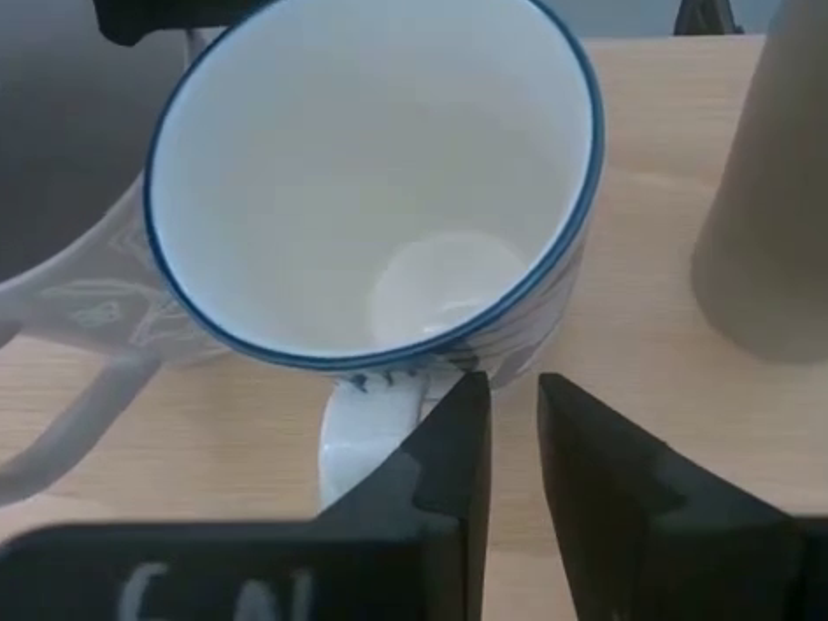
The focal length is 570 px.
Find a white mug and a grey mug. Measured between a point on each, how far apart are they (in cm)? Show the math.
White mug: pixel (372, 172), depth ≈ 14.3 cm
Grey mug: pixel (76, 281), depth ≈ 12.6 cm
Gap across the image ≈ 6.9 cm
Depth gap = 14.3 − 12.6 = 1.7 cm
Distance = √(gap across the image² + depth gap²) = √(6.9² + 1.7²) = 7.1 cm
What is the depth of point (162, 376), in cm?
20.9
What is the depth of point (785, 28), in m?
0.088
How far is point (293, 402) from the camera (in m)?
0.198
